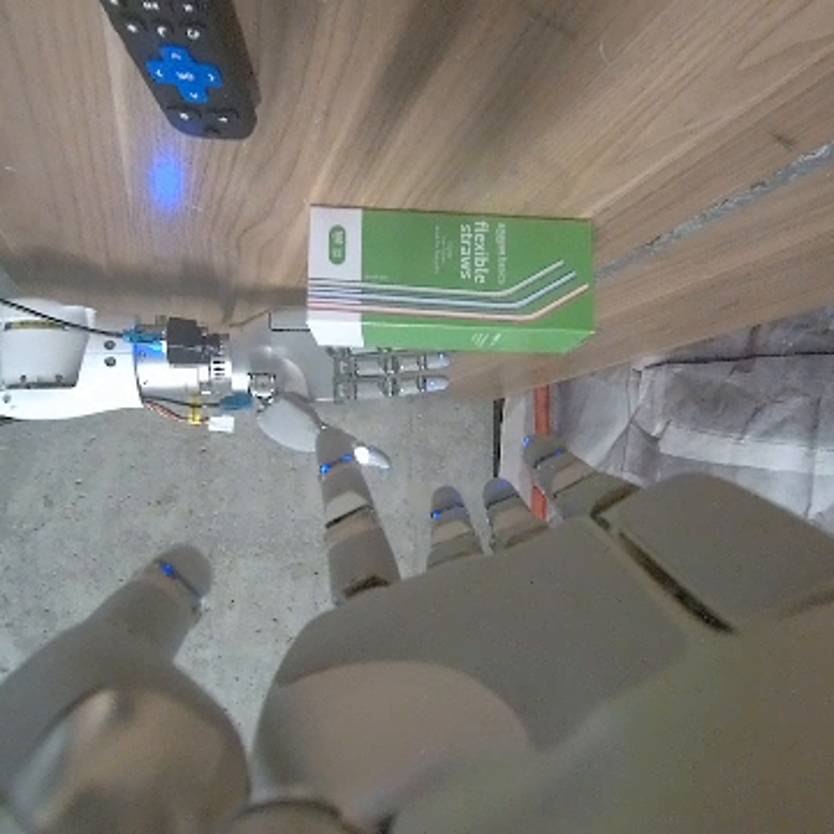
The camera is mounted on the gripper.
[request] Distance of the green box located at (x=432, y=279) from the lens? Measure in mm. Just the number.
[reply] 350
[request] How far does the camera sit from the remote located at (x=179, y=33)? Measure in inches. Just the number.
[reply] 7.7
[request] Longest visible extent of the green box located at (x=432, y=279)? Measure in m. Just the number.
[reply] 0.190
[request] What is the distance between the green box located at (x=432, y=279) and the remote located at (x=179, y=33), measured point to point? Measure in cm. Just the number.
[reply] 18.6
